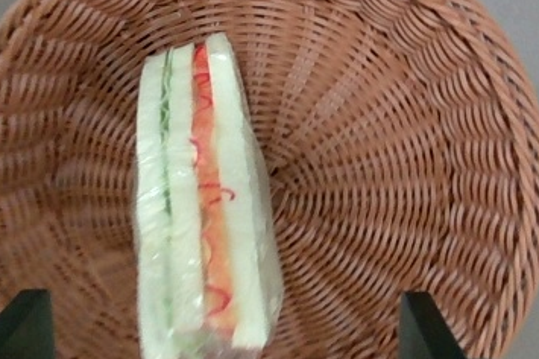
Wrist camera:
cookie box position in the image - can't see any cookie box
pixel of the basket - (422,120)
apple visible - no
